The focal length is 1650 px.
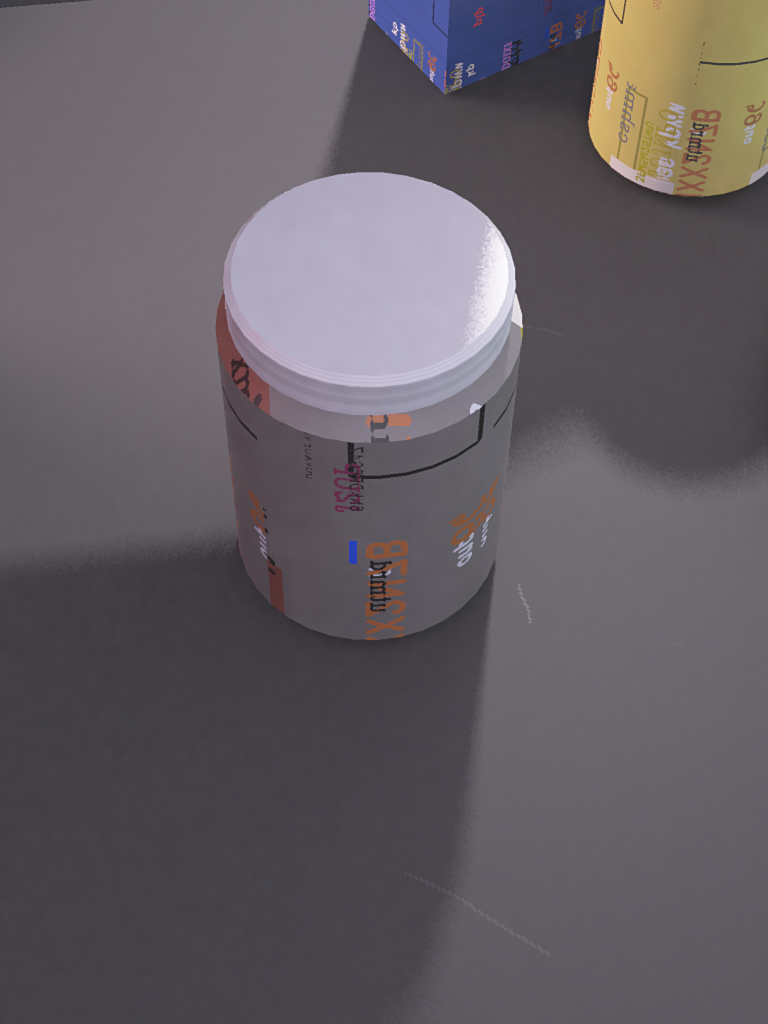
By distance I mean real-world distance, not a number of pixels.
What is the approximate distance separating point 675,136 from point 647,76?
2.5 cm

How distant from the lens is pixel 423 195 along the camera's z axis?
437mm

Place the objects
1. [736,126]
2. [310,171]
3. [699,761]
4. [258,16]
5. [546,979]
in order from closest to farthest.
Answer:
[546,979], [699,761], [736,126], [310,171], [258,16]

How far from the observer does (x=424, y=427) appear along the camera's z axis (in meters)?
0.416

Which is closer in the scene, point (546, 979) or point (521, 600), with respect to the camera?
point (546, 979)

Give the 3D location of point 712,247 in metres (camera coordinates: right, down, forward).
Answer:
(0.119, -0.096, 0.597)

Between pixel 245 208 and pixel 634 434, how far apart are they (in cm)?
16.9

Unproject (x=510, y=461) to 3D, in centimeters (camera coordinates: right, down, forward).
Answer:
(4.1, -1.7, 54.0)

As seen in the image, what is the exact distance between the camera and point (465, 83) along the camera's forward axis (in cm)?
64.4

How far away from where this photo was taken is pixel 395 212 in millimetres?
433

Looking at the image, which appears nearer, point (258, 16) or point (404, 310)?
point (404, 310)

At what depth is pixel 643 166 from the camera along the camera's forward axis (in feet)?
1.965

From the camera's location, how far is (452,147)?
0.625m

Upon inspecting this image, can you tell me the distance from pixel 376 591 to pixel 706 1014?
0.145m

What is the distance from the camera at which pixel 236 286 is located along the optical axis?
0.418 meters

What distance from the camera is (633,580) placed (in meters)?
0.513

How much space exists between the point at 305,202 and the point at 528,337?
0.154 metres

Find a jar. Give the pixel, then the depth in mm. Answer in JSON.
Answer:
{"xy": [368, 400], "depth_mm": 406}
